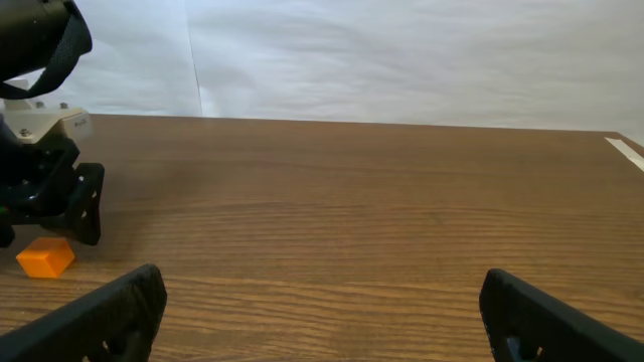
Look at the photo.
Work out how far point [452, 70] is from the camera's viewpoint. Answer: about 582 mm
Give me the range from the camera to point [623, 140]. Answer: about 611 mm
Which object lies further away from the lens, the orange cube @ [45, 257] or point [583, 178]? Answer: point [583, 178]
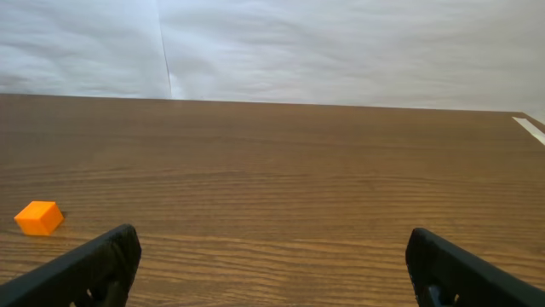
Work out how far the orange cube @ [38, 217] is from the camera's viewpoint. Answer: about 295 mm
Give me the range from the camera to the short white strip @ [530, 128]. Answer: about 572 mm
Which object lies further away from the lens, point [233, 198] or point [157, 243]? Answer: point [233, 198]
